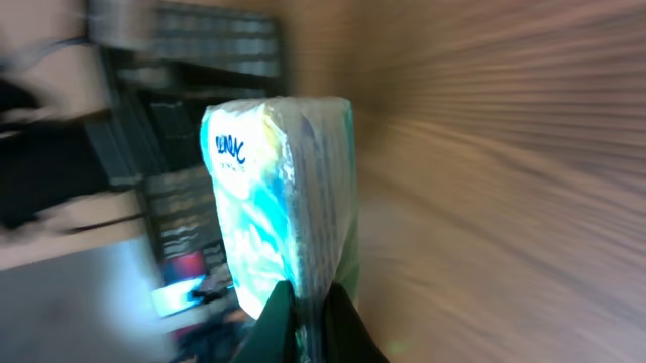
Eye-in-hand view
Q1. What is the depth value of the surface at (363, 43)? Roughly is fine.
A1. Estimated at 37 centimeters.

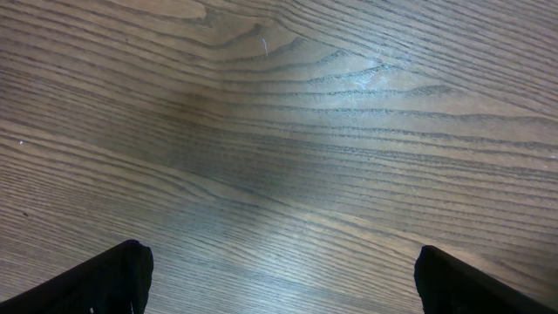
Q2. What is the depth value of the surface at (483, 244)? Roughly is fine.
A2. Estimated at 24 centimeters.

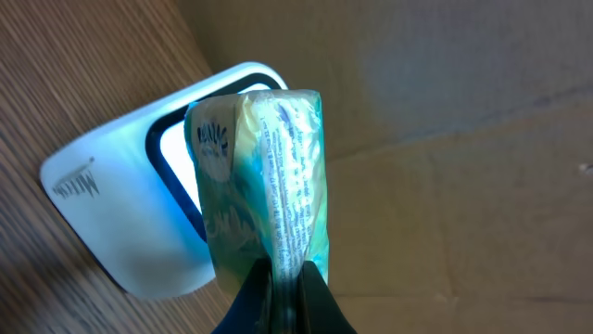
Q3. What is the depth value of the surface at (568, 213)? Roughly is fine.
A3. Estimated at 19 centimeters.

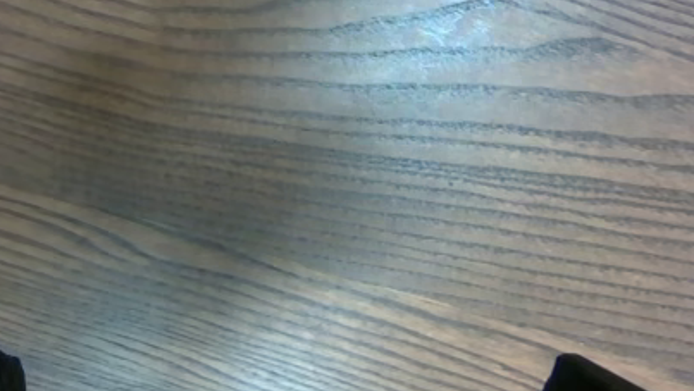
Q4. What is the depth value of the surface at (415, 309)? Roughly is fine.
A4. Estimated at 24 centimeters.

